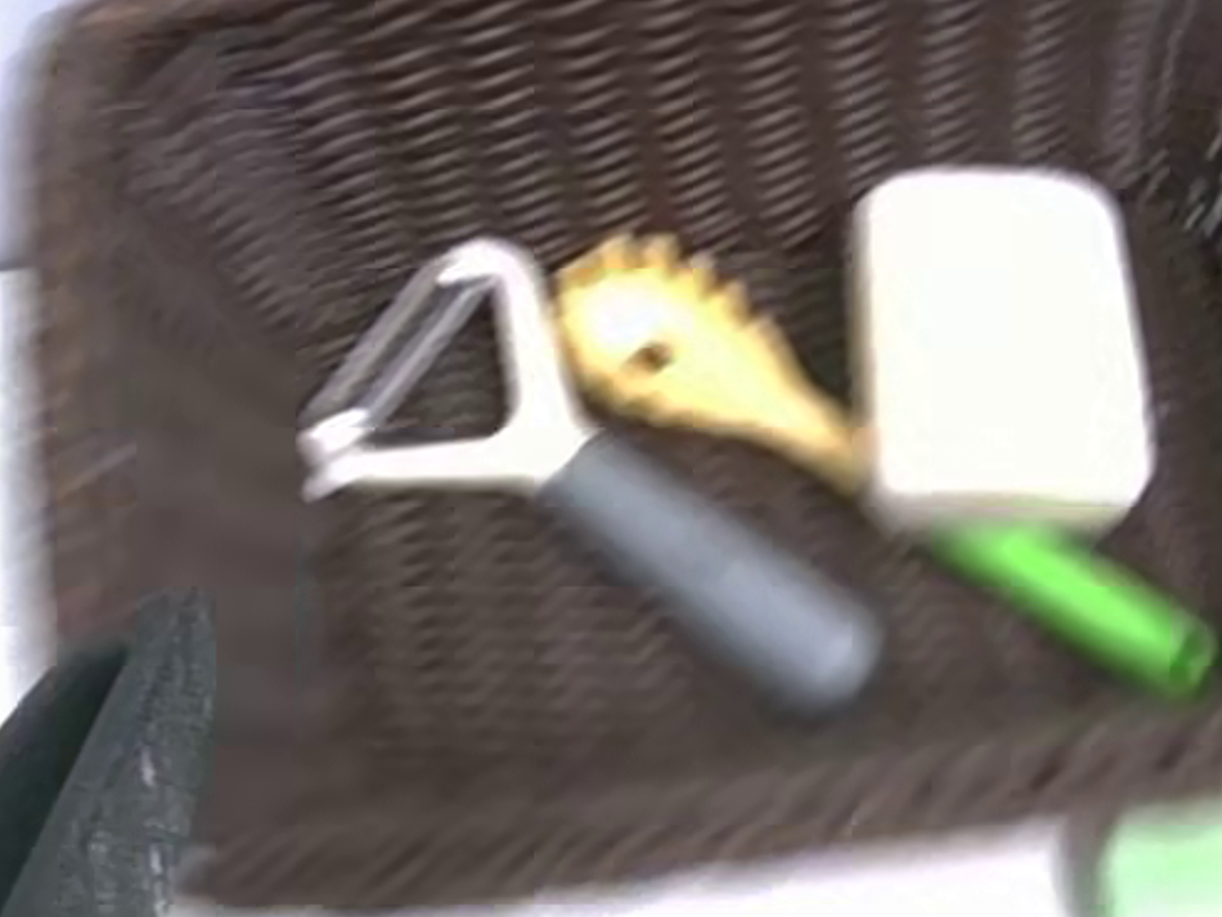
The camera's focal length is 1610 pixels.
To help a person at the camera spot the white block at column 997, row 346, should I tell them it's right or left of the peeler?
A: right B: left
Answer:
A: right
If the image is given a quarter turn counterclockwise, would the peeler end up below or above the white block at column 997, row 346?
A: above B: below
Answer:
B: below
